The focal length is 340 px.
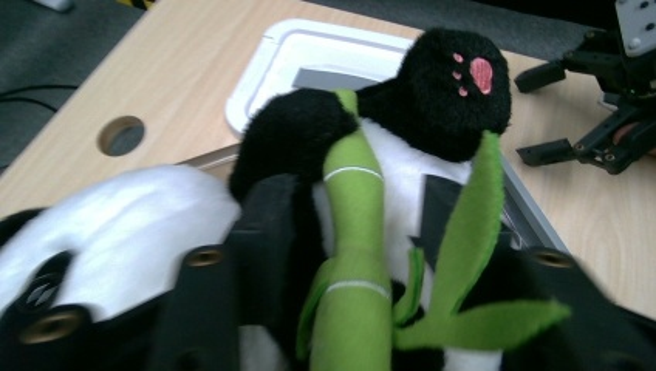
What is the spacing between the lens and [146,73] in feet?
1.244

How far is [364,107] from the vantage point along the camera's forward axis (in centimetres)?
14.3

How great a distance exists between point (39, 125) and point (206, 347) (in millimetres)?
1521

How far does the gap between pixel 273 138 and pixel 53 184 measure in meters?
0.331

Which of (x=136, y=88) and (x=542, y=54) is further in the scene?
(x=542, y=54)

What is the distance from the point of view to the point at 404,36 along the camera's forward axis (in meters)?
0.389

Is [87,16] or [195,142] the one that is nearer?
[195,142]

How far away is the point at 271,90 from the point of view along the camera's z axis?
0.353 meters

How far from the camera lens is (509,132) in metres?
0.332

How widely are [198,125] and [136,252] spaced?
292mm

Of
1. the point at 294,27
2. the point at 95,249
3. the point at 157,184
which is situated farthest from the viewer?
the point at 294,27

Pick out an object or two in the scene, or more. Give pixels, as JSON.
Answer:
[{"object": "green bamboo stalk", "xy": [351, 255]}]

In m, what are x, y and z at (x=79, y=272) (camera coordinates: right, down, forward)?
(-0.065, 0.023, 0.087)

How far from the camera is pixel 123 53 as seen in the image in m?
0.394

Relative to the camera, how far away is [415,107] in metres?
0.124

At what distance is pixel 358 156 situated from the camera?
0.100 m

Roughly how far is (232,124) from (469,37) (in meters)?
0.252

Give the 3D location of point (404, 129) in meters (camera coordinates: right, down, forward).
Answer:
(0.030, -0.022, 0.131)
